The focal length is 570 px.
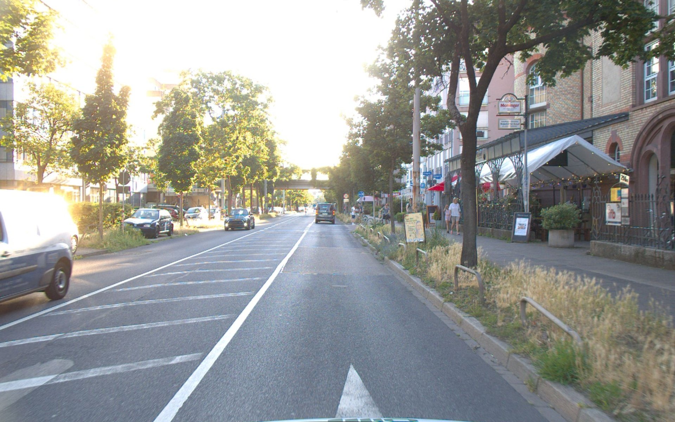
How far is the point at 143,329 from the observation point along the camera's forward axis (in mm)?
6988

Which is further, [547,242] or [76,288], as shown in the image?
[547,242]

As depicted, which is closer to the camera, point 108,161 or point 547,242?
point 547,242

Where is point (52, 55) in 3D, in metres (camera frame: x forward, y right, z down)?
(14.49, -7.42, -3.71)

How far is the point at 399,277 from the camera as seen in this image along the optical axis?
13143mm

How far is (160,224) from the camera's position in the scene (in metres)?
29.3

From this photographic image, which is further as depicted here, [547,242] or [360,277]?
[547,242]

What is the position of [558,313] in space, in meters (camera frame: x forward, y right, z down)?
(6.73, 2.55, 1.20)

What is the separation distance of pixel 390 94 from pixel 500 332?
19.3 m

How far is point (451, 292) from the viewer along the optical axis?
9.52 m

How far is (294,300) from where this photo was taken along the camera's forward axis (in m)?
9.57

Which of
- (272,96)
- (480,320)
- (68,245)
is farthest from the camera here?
(272,96)

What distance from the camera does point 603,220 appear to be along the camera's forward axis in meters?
14.2

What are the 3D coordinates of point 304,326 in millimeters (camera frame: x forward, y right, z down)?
(7496, -506, 1490)

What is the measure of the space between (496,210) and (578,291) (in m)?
16.7

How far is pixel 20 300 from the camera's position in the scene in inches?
366

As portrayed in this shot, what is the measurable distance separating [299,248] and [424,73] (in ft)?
31.4

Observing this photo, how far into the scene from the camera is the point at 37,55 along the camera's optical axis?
560 inches

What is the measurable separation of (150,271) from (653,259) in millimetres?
11295

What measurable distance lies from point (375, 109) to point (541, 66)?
11.6m

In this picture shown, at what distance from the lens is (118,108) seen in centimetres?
2320

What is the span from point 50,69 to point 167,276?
6855 millimetres

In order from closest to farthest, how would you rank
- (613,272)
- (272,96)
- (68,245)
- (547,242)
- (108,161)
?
(68,245) → (613,272) → (547,242) → (108,161) → (272,96)
